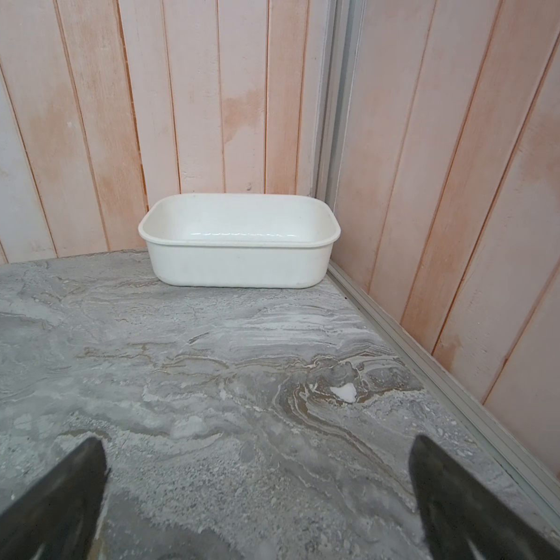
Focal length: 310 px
Input: So is the storage box at 241,264 left of the fingers, or right of them? Answer in JSON.
Output: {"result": "left"}
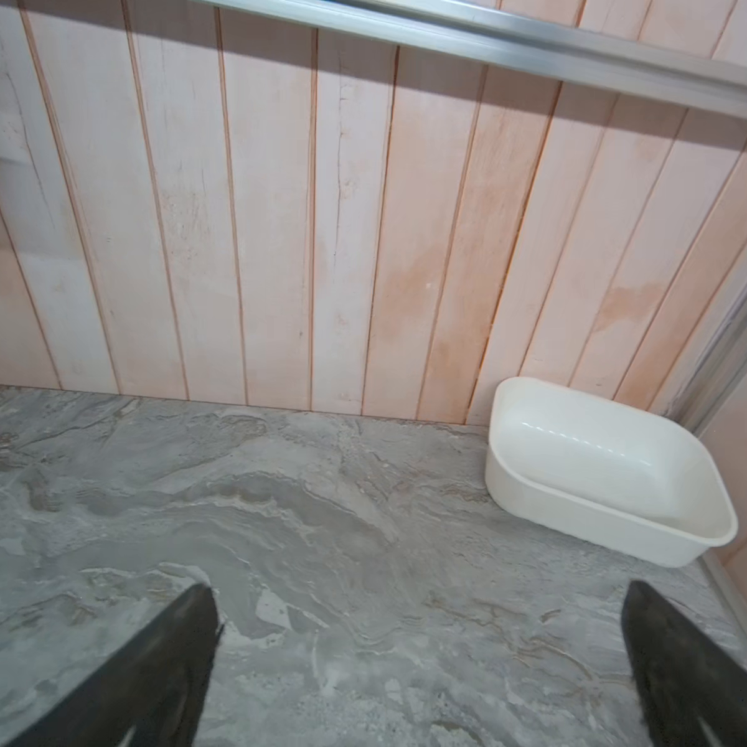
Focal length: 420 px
Input: So is the storage box at 591,518 left of the fingers, or right of them? Answer in JSON.
Output: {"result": "right"}
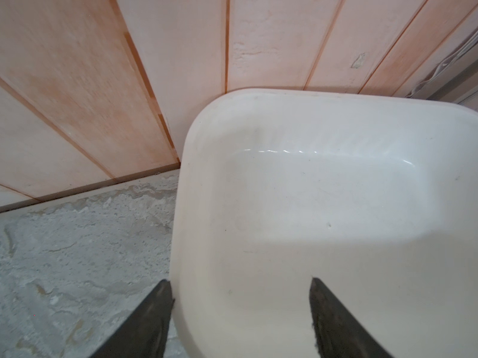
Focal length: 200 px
Input: So is the shallow white plastic storage box at 277,99 left of the fingers, or right of them? Answer in JSON.
Output: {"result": "right"}
